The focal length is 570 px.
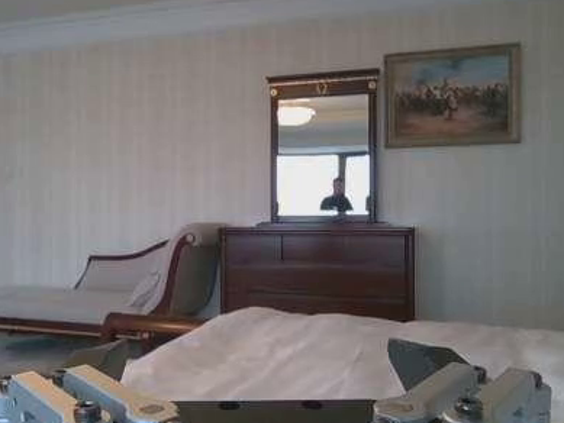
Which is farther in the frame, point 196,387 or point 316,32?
point 316,32

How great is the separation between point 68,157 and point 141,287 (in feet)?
4.457

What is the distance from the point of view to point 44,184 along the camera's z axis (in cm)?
421.9

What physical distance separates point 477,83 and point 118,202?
2524 millimetres

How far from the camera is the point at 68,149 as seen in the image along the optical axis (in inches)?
164.43

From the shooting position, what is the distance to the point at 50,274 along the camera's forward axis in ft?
13.795

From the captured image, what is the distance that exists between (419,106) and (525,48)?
676 millimetres

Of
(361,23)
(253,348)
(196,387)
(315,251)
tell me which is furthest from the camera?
(361,23)

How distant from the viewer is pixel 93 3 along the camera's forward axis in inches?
153.44

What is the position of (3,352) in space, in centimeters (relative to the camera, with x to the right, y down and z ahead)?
(-181.2, 92.3, 356.0)

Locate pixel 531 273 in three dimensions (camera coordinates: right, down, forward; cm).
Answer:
(147.0, 36.7, 352.5)

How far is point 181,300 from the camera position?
3.401 meters

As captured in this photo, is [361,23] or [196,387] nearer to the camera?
[196,387]

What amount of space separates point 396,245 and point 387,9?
5.053 feet

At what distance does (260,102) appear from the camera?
3877mm

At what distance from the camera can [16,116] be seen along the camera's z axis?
428.1cm

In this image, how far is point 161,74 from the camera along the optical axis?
13.210ft

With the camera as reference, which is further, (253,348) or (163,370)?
(253,348)

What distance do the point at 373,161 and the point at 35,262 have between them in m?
2.614

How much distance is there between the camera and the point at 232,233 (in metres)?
3.473

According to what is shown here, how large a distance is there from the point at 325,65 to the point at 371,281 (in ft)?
4.791

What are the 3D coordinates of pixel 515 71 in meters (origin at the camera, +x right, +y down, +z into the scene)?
(1.380, -0.832, 3.547)

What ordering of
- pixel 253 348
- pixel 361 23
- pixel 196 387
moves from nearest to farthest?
pixel 196 387 → pixel 253 348 → pixel 361 23
